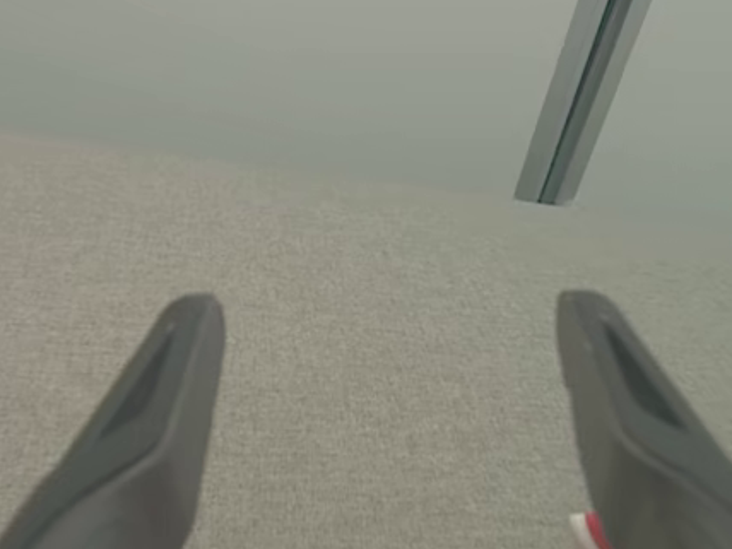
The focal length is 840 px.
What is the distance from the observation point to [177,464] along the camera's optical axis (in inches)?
3.22

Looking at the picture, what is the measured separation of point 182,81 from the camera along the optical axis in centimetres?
70.8

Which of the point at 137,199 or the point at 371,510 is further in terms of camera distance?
the point at 137,199

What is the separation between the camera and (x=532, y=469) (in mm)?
270

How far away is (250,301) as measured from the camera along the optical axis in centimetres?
32.3

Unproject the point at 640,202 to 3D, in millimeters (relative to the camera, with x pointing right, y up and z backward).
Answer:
(287, 73, -850)

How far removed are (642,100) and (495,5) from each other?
0.610 feet

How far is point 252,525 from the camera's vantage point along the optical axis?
231mm

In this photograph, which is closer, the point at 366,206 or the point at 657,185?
the point at 366,206

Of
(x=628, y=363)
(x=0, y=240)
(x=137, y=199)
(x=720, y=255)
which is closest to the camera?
(x=628, y=363)

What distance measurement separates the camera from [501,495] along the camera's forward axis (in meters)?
0.26

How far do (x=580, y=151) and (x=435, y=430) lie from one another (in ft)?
1.94

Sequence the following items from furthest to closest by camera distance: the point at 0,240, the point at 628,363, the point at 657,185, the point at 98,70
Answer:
the point at 657,185 > the point at 98,70 > the point at 0,240 > the point at 628,363

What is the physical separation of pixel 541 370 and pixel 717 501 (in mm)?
252

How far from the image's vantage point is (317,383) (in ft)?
0.94

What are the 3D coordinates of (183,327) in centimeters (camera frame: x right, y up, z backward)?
(-2.0, -0.6, -9.6)

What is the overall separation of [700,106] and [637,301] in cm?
49.4

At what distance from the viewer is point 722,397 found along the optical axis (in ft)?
1.07

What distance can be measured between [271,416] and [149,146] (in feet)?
1.68

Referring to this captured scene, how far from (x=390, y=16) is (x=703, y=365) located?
1.499ft

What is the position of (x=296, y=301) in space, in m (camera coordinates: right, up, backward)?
(-0.026, -0.012, -0.329)

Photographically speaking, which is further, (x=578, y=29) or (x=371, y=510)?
(x=578, y=29)

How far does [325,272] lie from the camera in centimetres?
35.7
